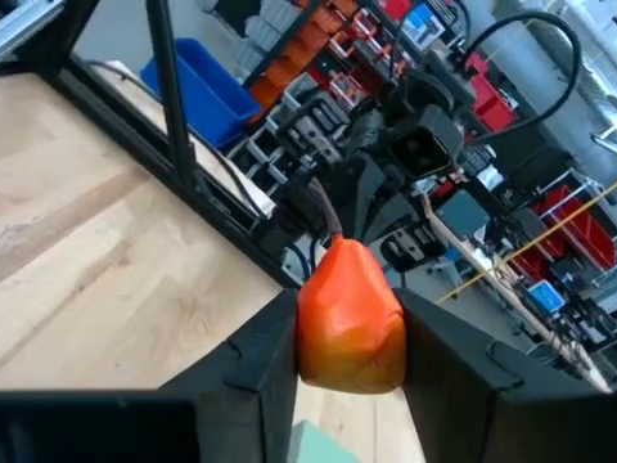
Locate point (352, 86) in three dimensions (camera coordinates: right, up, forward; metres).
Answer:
(0.231, 0.756, 2.179)

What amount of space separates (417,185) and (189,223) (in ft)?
0.957

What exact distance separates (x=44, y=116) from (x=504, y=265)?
2804 millimetres

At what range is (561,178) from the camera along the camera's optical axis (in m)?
4.441

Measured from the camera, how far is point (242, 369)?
0.208 ft

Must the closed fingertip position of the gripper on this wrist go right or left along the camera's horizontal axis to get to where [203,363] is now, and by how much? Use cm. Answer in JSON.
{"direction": "left", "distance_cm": 2.6}

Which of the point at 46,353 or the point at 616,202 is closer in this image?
the point at 46,353

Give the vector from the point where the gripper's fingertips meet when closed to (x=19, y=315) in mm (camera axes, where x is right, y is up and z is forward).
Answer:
(-226, -44, 197)

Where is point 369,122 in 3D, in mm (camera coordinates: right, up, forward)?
(58, 104, 401)

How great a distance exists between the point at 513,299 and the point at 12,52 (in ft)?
8.166

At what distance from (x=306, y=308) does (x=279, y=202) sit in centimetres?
46.7

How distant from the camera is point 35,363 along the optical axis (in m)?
0.293

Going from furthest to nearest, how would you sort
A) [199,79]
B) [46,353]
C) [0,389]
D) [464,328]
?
[199,79], [46,353], [0,389], [464,328]

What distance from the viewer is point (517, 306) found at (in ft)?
7.740

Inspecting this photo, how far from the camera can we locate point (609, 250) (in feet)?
14.711

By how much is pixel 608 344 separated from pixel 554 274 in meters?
0.914

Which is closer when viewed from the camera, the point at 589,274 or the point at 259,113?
the point at 259,113

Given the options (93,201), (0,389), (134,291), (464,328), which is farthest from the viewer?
(93,201)

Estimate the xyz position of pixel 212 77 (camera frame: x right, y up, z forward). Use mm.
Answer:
(-525, 840, 2266)

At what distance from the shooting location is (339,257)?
0.100 meters

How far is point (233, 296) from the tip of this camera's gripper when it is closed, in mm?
405

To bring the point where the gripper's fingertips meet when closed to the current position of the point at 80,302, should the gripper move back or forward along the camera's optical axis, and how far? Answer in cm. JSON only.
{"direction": "forward", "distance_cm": 24.0}

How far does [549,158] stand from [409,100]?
4536 millimetres

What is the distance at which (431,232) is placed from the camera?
379 mm

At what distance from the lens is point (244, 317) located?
0.489 m

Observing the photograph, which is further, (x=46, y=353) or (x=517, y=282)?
(x=517, y=282)

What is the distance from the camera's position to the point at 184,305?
43.1 cm
